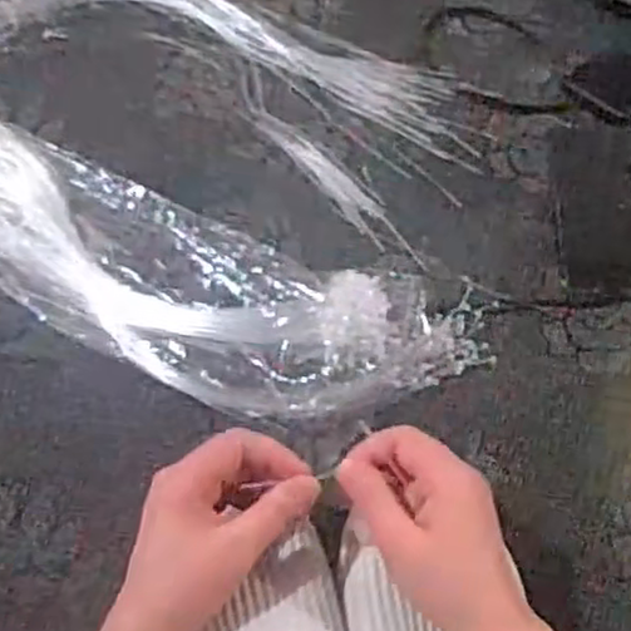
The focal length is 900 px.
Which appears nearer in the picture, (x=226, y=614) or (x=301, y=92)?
(x=226, y=614)

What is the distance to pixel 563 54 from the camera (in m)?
0.783

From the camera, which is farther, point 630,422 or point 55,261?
point 55,261

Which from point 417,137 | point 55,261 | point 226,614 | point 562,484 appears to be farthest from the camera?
point 417,137

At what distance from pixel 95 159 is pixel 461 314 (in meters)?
0.299

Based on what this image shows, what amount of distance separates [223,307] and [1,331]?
0.146 metres

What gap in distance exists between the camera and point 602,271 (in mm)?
662

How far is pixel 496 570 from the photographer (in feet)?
1.518

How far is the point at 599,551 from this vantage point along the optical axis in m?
0.545

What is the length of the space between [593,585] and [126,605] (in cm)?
28.1

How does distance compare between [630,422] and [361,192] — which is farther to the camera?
[361,192]

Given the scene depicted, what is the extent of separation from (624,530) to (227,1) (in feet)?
1.811

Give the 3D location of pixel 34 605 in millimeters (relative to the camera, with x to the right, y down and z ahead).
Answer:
(-162, 170, 540)

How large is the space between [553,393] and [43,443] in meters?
0.339

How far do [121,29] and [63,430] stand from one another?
14.04 inches

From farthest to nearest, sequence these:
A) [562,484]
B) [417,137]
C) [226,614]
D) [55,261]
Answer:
1. [417,137]
2. [55,261]
3. [562,484]
4. [226,614]

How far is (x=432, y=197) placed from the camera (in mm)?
704

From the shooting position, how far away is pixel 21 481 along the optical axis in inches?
23.08

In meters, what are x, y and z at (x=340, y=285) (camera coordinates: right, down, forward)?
(0.019, -0.020, 0.638)

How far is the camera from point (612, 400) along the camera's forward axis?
1.983 ft

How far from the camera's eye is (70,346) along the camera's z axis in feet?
2.039

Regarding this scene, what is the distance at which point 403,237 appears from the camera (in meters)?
0.678

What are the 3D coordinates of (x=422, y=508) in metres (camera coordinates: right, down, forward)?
(0.057, 0.103, 0.470)
